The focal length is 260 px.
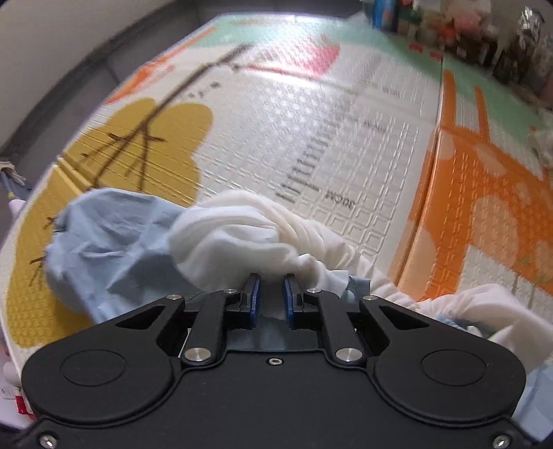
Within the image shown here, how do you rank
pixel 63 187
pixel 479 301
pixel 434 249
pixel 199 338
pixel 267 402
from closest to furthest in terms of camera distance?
pixel 267 402 < pixel 199 338 < pixel 479 301 < pixel 434 249 < pixel 63 187

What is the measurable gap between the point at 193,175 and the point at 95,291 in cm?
15.2

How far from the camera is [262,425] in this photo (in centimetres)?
3.8

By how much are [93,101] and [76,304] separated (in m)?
1.356

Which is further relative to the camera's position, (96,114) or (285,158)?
(96,114)

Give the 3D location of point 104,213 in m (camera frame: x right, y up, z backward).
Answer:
(-0.159, 0.005, -0.198)

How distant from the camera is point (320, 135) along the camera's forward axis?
0.872 feet

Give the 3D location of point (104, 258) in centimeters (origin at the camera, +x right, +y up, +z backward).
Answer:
(-14.2, -3.3, -17.5)

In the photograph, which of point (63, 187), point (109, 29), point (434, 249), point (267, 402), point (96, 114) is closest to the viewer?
point (267, 402)

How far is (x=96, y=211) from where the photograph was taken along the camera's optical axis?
0.197 meters

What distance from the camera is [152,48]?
3.873 feet

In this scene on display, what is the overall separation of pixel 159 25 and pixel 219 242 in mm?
1688

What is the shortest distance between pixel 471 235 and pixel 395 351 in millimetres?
215

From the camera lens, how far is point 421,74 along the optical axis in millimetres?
331

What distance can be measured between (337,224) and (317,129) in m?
0.118

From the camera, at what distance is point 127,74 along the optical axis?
3.714 feet

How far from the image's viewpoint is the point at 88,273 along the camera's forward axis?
0.550ft

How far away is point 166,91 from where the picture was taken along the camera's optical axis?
359 mm

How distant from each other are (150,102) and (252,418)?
0.435 m

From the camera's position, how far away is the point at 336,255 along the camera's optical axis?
0.178 metres

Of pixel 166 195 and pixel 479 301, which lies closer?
pixel 479 301

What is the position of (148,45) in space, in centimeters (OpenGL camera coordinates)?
(-77.2, 103.9, -114.4)

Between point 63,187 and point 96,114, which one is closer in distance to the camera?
point 63,187
